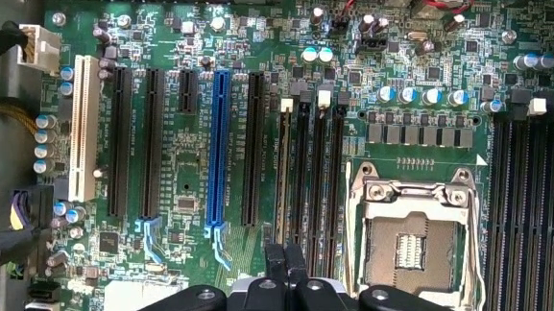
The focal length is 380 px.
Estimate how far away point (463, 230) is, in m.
0.218
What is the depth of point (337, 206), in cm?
22.2
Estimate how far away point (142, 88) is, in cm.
23.0
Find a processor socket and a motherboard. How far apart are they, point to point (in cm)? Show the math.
Processor socket: pixel (417, 250), depth: about 21.9 cm
Motherboard: pixel (186, 182), depth: about 23.0 cm
Gap across the image: about 14.1 cm
Depth gap = 23.0 - 21.9 = 1.1 cm
Distance = sqrt(gap across the image^2 + depth gap^2) = sqrt(14.1^2 + 1.1^2) = 14.1 cm
